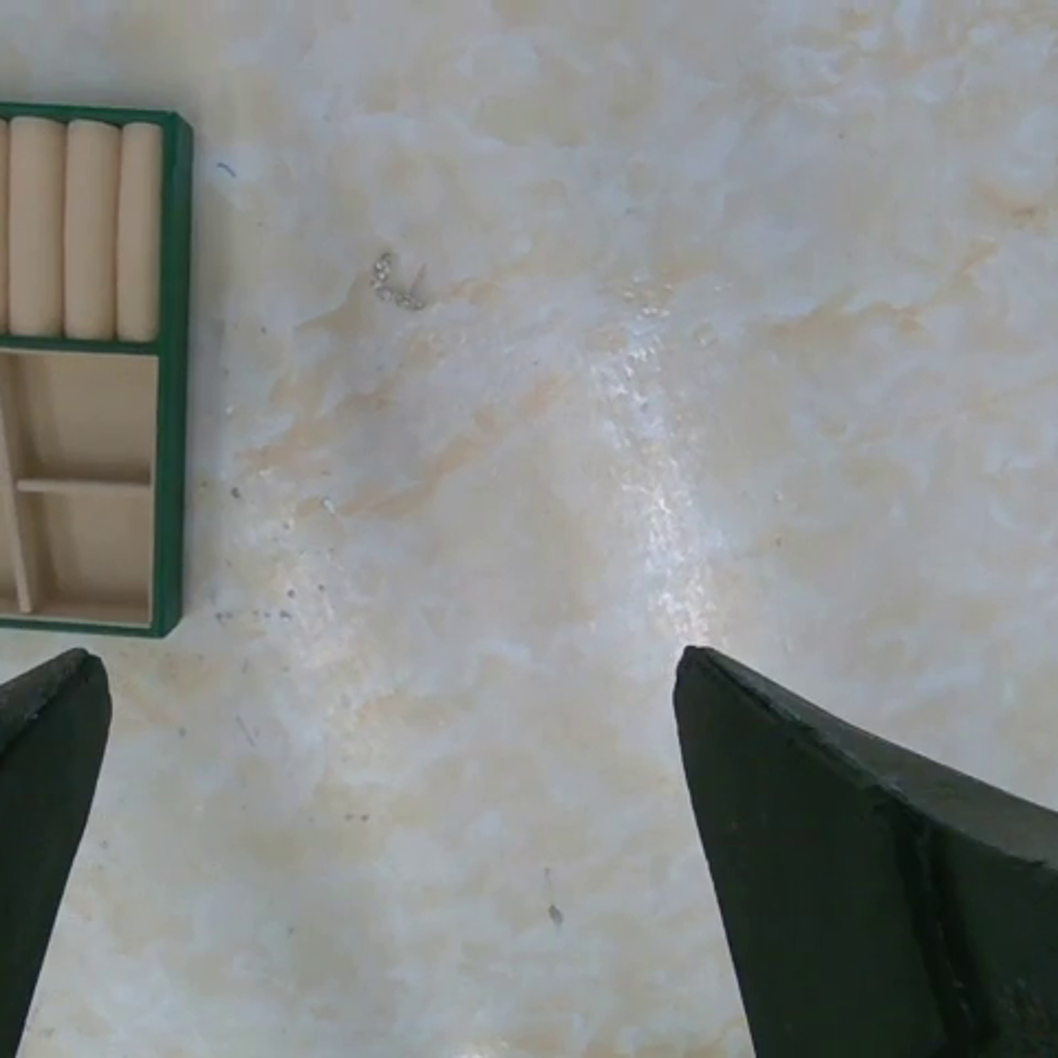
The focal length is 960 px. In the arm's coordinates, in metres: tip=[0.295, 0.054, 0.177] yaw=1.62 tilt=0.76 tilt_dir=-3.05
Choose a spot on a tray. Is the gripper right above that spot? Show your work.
Tray: at (173, 331)
Going straight down, the gripper lands at: (415, 543)
Gap right in the picture ≈ -0.072 m
Gap up in the picture ≈ 0.065 m
Picture right, in the arm's axes = (cos(yaw), sin(yaw)) = (cos(1.62), sin(1.62)) = (-0.049, 0.999)
Picture up, in the arm's axes = (-sin(yaw), cos(yaw)) = (-0.999, -0.049)
Move = gap right × picture right + gap up × picture up = -0.072 × (-0.049, 0.999) + 0.065 × (-0.999, -0.049) = (-0.061, -0.075) m
New position = tip + move = (0.295, 0.054) + (-0.061, -0.075) = (0.234, -0.021) m
Length of the move = √((-0.061)² + (-0.075)²) = 0.097 m
Lined up (within 0.02 m)? 0.097 ≥ 0.02, so no
